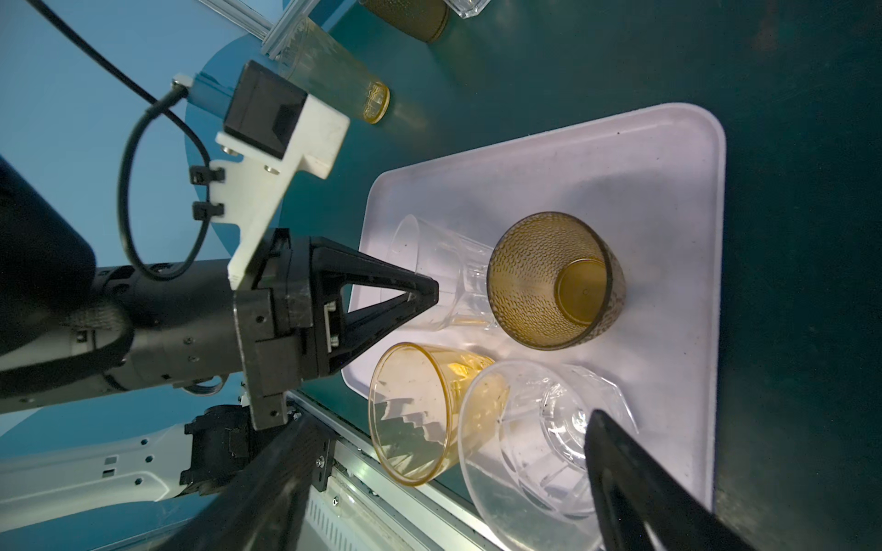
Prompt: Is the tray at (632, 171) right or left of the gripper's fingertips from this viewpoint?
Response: right

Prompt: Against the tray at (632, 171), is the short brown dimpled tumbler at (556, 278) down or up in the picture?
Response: down

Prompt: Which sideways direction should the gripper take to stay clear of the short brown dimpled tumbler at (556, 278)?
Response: left

